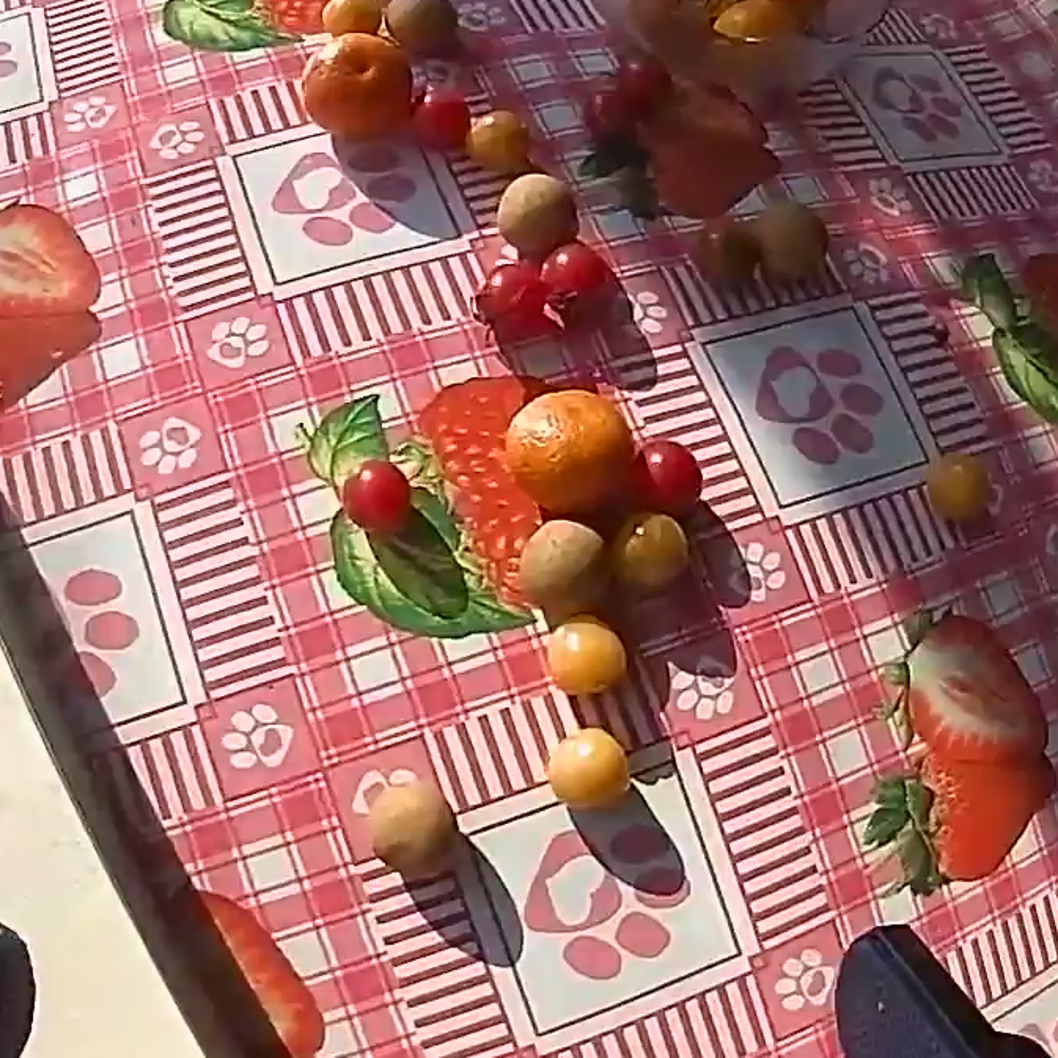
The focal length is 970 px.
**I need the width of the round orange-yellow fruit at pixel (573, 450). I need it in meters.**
0.037 meters.

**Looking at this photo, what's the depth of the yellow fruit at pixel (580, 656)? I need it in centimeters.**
26.4 centimeters.

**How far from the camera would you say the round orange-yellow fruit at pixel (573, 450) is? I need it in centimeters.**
25.7 centimeters.

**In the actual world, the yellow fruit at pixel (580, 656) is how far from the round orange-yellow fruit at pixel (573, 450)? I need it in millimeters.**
56 millimeters.

